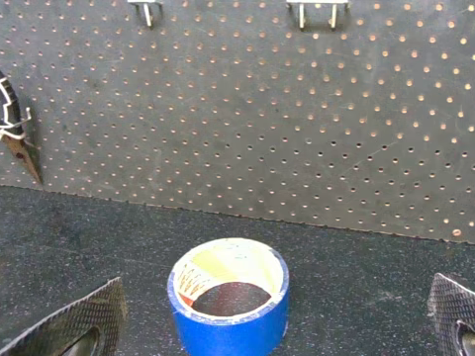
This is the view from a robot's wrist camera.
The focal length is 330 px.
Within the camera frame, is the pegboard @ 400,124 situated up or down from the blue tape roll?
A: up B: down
A: up
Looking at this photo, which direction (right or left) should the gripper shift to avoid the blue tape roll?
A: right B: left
A: right
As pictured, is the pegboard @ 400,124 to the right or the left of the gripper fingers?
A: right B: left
A: right
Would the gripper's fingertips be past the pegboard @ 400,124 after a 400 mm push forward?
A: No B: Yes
B: Yes
